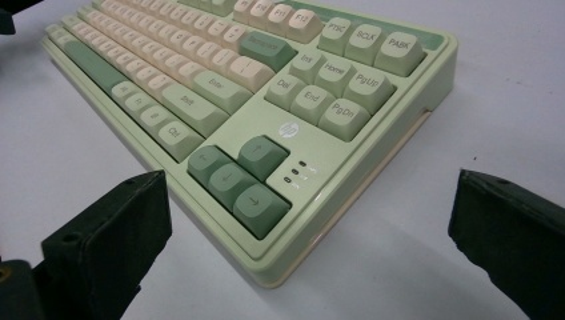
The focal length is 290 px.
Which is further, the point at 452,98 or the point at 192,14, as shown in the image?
the point at 192,14

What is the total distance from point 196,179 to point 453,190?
0.119 m

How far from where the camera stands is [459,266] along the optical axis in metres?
0.111

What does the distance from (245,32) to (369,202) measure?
132mm

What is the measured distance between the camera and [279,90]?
15.1 cm

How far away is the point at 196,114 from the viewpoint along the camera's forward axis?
0.518 feet

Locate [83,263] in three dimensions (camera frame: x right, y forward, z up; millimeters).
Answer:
(-40, 57, -21)

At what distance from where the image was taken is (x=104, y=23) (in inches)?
10.57

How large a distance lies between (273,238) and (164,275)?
0.063m

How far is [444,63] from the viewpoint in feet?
0.463

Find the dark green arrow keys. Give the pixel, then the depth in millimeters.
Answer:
(241, 180), 124 millimeters

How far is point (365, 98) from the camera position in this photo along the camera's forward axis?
132mm

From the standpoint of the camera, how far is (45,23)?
407 millimetres

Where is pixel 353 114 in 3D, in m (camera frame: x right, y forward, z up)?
(0.032, 0.129, 0.020)

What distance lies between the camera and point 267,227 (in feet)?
0.377

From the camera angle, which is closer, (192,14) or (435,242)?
(435,242)

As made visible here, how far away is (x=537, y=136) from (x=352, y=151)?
0.299ft

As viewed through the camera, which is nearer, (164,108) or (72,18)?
(164,108)
